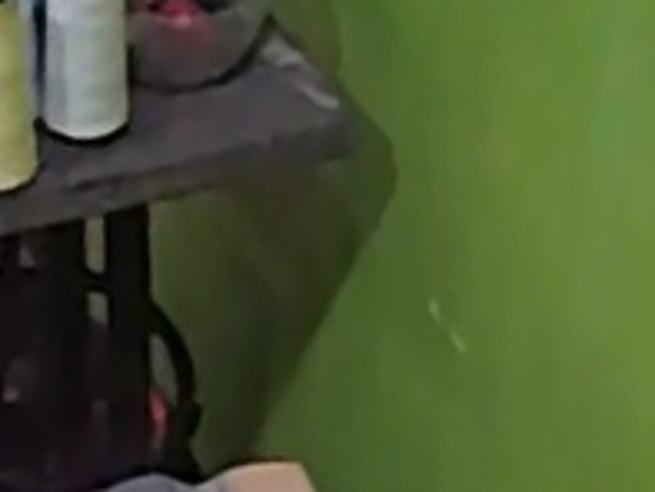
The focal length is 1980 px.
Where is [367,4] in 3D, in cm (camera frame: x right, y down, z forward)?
(2.4, -14.9, 123.6)

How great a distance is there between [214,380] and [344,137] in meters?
0.410

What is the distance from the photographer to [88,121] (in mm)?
1111

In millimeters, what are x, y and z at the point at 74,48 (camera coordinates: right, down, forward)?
(-139, -109, 1086)

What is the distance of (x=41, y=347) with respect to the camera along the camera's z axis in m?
1.548

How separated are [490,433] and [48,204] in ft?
0.972

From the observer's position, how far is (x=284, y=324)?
1.432 meters

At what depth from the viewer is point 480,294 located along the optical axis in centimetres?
115.9

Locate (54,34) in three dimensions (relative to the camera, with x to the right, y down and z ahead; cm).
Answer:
(-15.0, -11.6, 108.1)

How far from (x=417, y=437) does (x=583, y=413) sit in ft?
0.651

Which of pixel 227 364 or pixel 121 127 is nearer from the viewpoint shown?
pixel 121 127

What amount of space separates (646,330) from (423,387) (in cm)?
26.5

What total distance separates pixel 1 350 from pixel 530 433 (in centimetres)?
55.9

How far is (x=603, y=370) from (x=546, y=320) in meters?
0.064

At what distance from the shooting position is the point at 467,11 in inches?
44.63

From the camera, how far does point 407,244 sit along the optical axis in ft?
3.994

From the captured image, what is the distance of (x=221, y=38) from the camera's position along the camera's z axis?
3.834ft

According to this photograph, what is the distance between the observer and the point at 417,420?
1.248 meters

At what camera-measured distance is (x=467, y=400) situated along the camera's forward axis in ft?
3.926

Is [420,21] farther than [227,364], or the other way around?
[227,364]
